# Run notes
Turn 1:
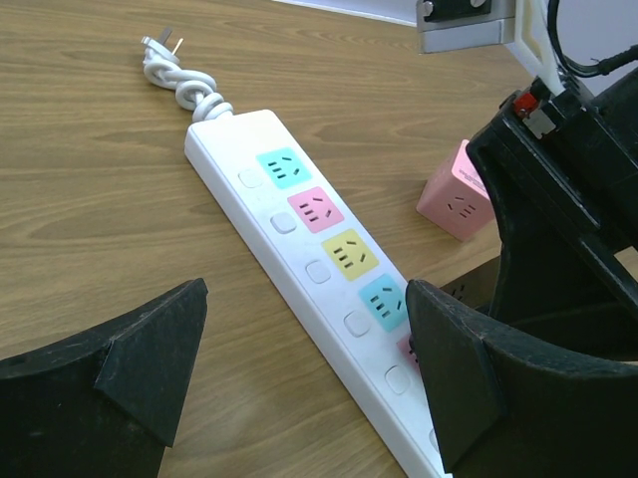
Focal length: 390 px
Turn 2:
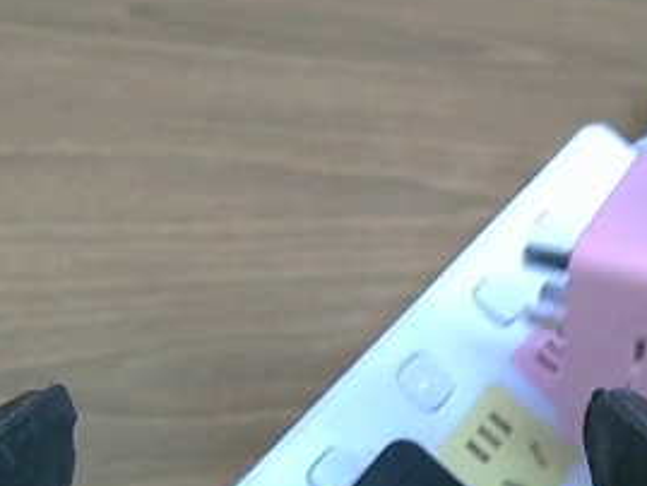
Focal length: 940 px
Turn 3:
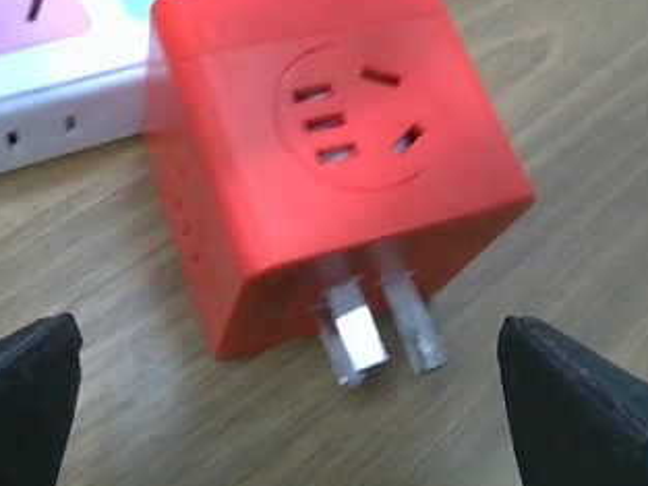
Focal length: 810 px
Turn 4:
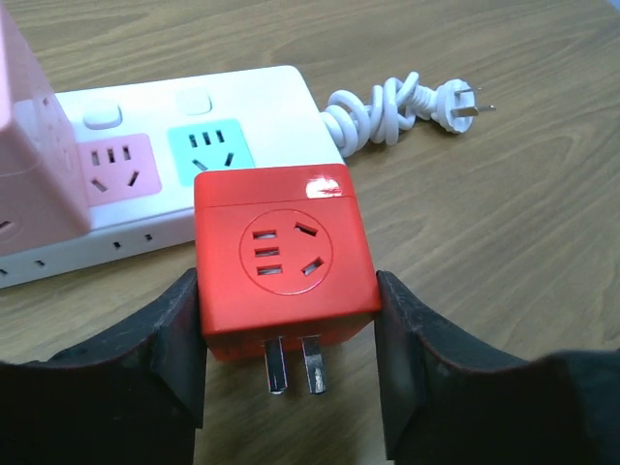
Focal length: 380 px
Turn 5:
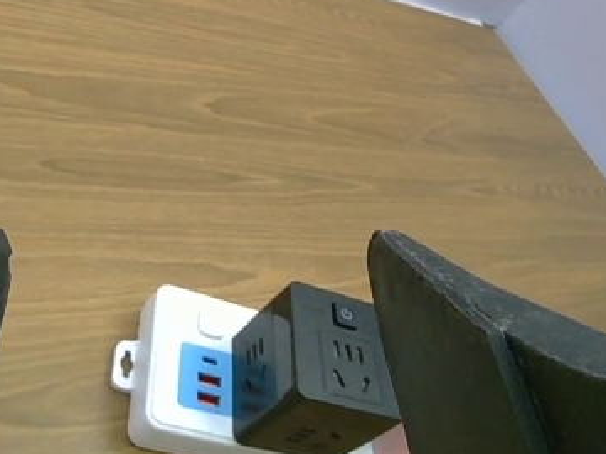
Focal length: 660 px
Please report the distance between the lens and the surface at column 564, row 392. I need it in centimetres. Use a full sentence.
The range from the camera to the surface at column 564, row 392 is 7.5 cm.
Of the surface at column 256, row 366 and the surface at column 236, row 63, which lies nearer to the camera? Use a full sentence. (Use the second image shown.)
Looking at the surface at column 256, row 366 and the surface at column 236, row 63, the camera sits closer to the surface at column 256, row 366.
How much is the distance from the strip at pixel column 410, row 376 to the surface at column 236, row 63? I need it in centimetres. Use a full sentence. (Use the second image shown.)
Measured point to point, the strip at pixel column 410, row 376 and the surface at column 236, row 63 are 14.7 cm apart.
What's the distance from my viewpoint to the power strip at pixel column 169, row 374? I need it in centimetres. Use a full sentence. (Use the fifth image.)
In camera coordinates, the power strip at pixel column 169, row 374 has a depth of 31.8 cm.
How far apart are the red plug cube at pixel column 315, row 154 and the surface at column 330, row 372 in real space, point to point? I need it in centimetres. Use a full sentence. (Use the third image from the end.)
Measured in 3D, the distance from the red plug cube at pixel column 315, row 154 to the surface at column 330, row 372 is 6.5 cm.
